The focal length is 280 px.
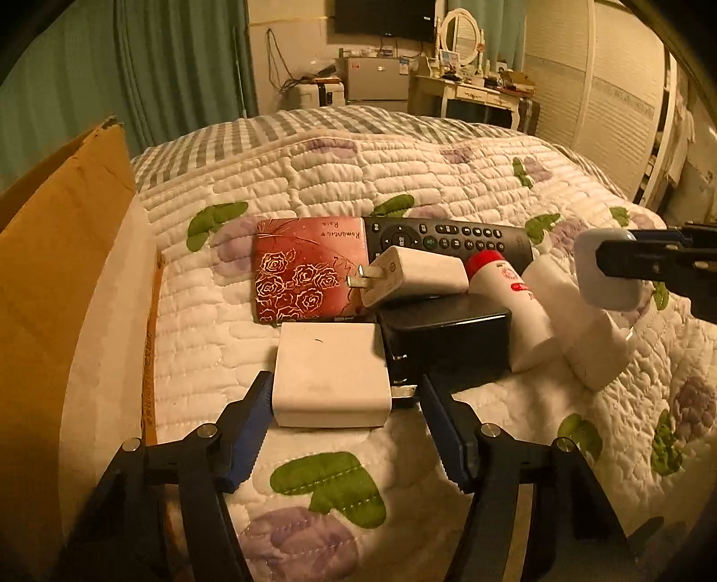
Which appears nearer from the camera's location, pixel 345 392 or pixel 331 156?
pixel 345 392

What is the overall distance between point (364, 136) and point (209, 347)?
197mm

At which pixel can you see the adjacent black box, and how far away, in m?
(448, 334), 0.116 m

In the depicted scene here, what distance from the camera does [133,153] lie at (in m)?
1.216

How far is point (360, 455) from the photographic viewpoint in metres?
0.104

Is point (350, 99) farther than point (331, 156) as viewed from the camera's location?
Yes

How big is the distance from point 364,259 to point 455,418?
112 mm

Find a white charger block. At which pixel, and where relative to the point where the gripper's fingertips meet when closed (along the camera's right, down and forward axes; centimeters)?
(332,376), offset (-0.6, -0.6, -1.9)

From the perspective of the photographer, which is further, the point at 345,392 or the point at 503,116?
the point at 503,116

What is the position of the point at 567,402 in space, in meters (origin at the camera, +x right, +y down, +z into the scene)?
(0.125, 0.054, 0.112)

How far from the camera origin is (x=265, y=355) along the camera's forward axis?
0.139 m

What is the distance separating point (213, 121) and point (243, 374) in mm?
2045

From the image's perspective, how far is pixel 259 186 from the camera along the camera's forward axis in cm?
17.8

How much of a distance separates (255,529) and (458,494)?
0.277 ft

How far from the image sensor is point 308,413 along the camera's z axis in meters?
0.105

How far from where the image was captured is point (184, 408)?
11.4 centimetres

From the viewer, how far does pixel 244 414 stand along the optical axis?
0.084m

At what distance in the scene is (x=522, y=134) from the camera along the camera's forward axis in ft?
1.235

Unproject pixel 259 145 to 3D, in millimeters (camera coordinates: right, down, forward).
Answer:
(-81, -149, 213)
